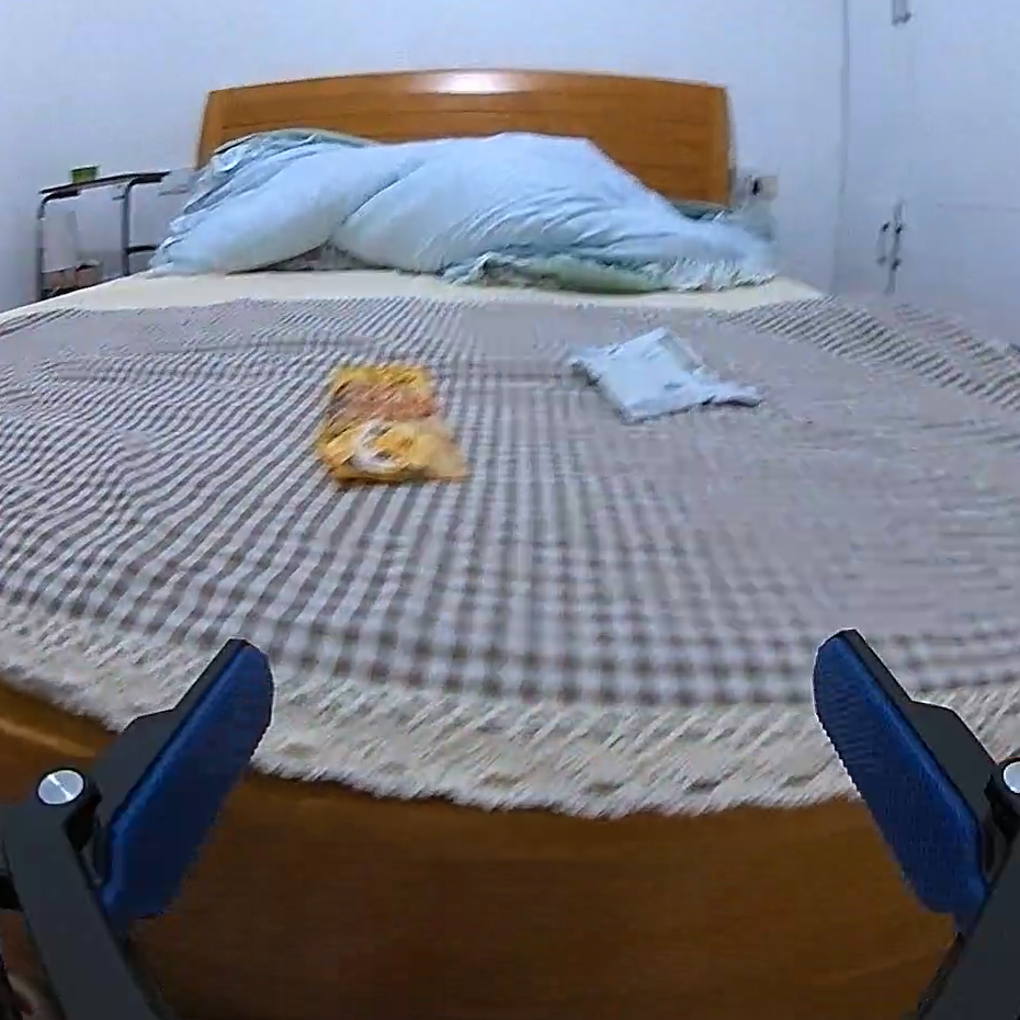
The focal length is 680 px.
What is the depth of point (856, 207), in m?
1.973
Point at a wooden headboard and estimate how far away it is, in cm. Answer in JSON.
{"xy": [661, 129], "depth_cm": 197.4}
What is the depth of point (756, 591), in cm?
26.9
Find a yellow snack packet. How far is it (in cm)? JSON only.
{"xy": [382, 431], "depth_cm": 39.9}
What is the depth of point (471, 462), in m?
0.396
